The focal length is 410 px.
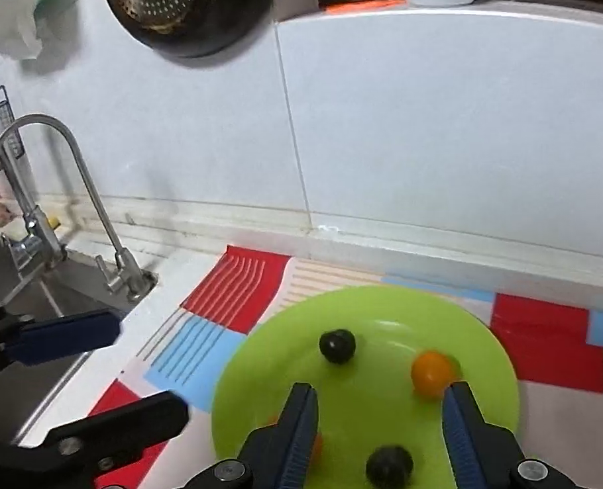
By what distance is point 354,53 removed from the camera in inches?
11.27

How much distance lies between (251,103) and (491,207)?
230 millimetres

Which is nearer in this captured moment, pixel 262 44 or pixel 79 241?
pixel 262 44

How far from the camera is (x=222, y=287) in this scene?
0.416 m

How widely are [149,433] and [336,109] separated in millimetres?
278

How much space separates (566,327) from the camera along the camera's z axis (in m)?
0.274

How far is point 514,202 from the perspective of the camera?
286 mm

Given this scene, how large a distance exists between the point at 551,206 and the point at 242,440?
28.7cm

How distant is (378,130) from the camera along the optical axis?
0.314 meters

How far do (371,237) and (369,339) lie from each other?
0.102 metres

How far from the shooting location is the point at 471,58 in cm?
24.4

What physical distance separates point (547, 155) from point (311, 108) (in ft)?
0.634

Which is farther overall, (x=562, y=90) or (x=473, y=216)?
(x=473, y=216)

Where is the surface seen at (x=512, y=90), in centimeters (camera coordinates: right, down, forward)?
(14.0, -11.1, 24.1)

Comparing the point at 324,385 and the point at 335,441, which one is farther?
the point at 324,385

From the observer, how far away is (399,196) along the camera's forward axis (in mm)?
339

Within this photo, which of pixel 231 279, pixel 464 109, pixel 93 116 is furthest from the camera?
pixel 93 116

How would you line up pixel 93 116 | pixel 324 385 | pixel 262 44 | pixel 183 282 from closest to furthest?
pixel 324 385, pixel 262 44, pixel 183 282, pixel 93 116

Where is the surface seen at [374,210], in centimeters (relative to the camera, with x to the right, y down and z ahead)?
(6.5, -3.1, 36.2)

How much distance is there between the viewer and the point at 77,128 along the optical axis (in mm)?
534

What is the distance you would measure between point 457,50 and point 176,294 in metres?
0.368

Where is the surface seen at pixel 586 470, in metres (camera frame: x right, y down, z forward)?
(0.179, 0.146, 0.186)

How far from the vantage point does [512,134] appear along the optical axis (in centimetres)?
25.8
